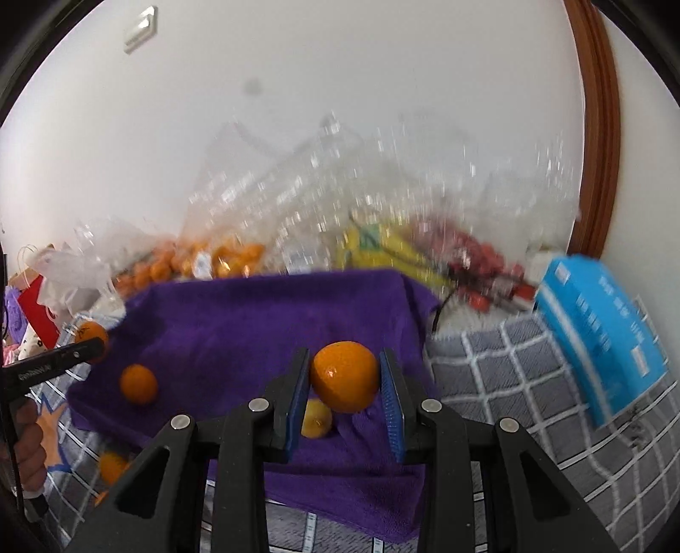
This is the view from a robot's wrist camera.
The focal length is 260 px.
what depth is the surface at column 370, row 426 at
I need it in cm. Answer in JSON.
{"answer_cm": 16.4}
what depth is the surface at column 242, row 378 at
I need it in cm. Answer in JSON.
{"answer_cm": 21.1}
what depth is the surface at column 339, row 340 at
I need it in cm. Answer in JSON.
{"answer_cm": 23.7}
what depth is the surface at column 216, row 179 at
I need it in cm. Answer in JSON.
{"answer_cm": 31.0}
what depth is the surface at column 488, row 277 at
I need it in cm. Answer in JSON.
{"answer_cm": 25.4}
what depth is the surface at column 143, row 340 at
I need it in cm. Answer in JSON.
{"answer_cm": 24.7}
